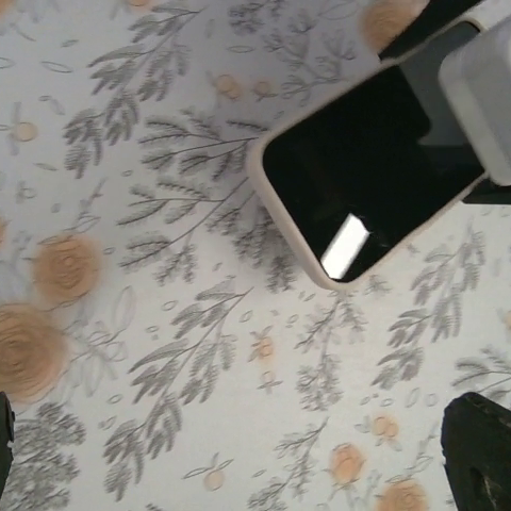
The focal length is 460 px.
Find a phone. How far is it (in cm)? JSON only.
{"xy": [367, 165], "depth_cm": 20.2}
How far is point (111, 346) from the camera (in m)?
0.204
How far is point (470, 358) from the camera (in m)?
0.246
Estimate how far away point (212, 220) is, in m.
0.222
